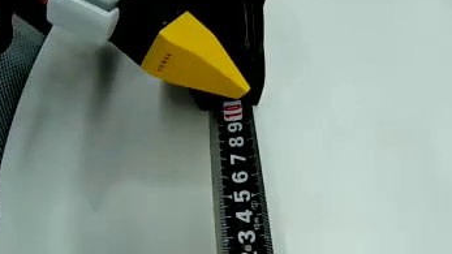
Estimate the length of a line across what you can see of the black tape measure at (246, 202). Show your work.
Actual span ≈ 2.3 cm
Opposite edges: (215, 206), (264, 200)
Apparent span = √((264 − 215)² + (206 − 200)²) = 49 px
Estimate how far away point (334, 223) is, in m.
0.135
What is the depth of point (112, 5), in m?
0.090
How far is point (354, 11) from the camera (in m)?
0.199
